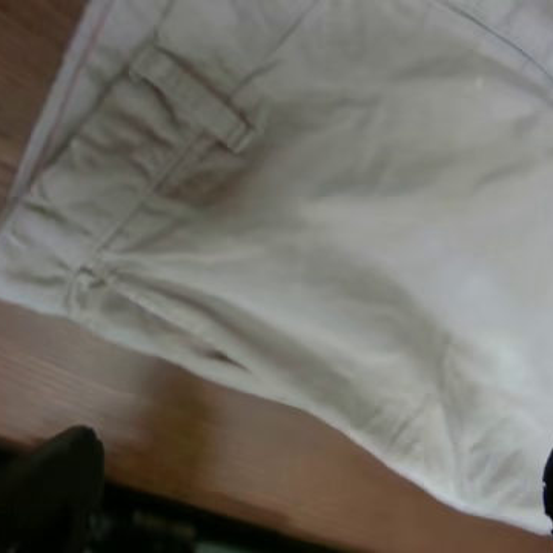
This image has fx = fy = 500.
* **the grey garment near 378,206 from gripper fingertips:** 18 cm
